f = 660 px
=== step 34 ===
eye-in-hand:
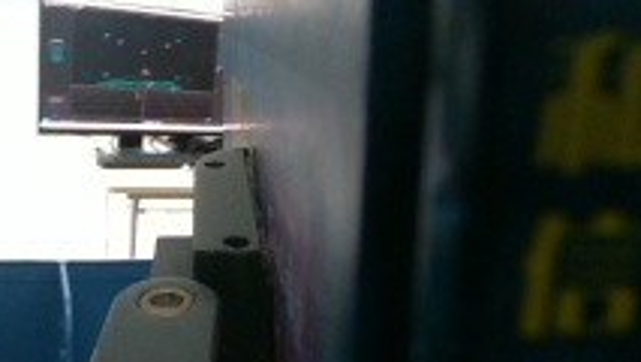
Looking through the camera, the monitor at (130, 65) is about 181 cm away.
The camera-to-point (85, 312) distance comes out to 39 cm.
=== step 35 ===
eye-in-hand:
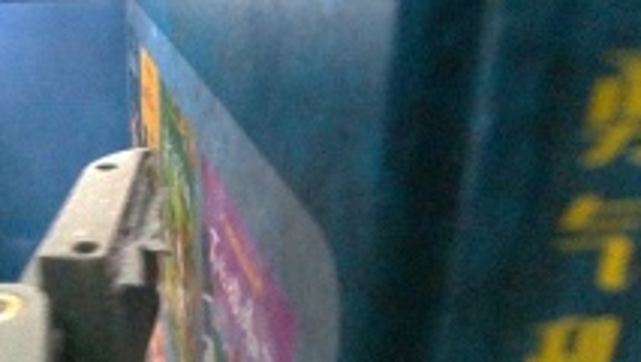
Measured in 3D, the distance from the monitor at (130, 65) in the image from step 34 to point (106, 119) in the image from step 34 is 17 cm.
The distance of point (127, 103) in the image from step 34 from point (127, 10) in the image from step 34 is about 26 cm.
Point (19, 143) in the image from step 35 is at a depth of 24 cm.
